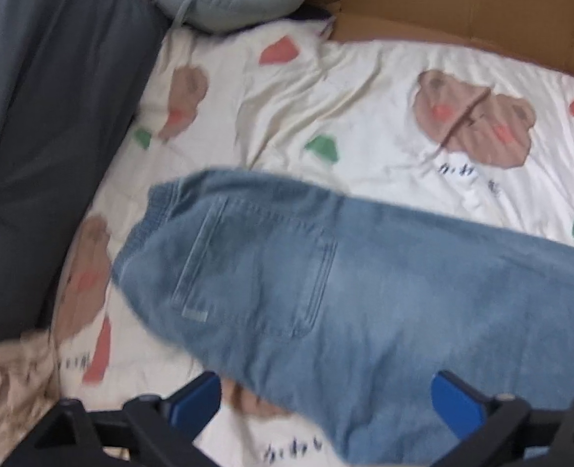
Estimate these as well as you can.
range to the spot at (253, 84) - 0.57 meters
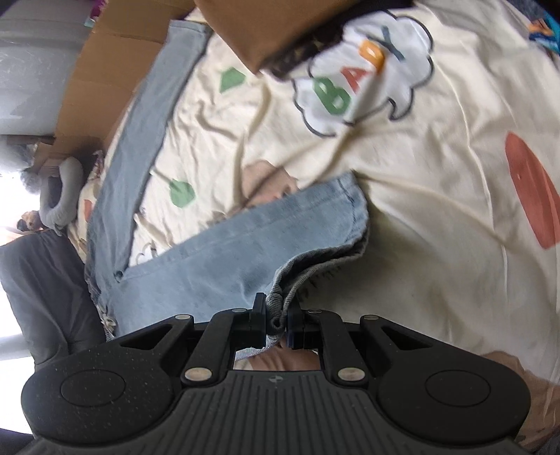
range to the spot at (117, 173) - 0.64 meters
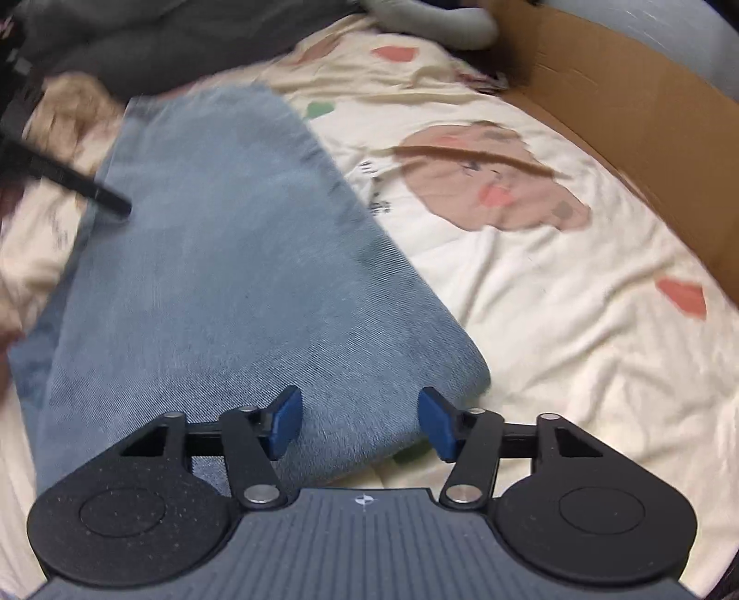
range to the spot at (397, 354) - 0.19 meters
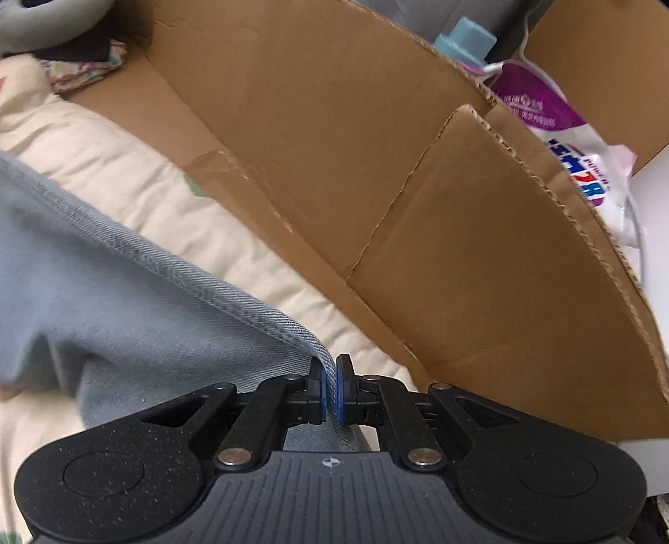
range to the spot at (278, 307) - 0.29 meters
